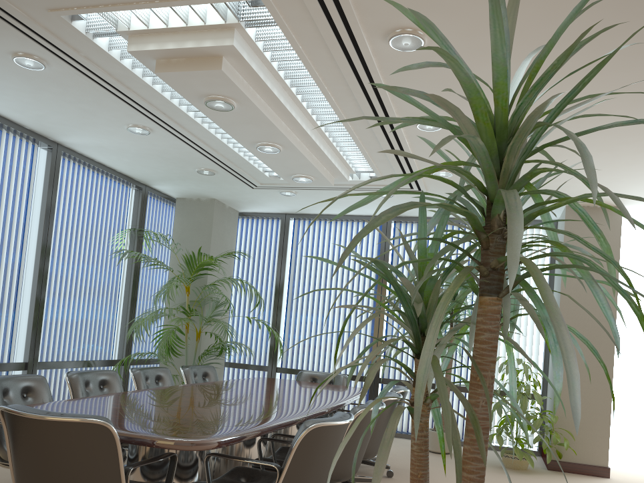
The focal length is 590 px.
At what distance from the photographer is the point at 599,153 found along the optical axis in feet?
16.8

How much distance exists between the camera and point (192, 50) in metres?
3.67

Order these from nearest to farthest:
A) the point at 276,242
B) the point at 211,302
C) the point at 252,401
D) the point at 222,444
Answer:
the point at 222,444 < the point at 252,401 < the point at 211,302 < the point at 276,242

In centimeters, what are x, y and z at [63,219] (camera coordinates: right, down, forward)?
(-282, -24, 650)

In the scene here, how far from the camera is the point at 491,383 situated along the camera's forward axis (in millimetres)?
1116

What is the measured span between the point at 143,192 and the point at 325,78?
14.0 feet

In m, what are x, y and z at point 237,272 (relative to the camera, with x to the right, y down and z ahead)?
(-1.29, 0.48, 9.00)

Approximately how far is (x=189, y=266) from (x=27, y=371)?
226 cm

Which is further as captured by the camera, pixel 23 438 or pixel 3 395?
pixel 3 395

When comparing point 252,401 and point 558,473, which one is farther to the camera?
point 558,473

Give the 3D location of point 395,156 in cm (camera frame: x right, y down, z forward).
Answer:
(69, -79, 565)

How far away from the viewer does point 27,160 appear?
593cm

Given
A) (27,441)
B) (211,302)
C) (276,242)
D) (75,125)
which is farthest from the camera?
(276,242)

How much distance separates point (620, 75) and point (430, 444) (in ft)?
15.5

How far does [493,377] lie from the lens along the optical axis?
3.67 ft

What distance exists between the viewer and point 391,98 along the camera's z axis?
14.3 ft

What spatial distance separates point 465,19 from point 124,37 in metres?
2.06

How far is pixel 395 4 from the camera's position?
1268 millimetres

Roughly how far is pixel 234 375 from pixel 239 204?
2554 mm

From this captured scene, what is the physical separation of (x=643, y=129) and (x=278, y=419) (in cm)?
343

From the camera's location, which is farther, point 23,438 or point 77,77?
point 77,77

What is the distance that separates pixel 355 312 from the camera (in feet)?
27.3

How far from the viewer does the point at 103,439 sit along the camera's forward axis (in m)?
2.58
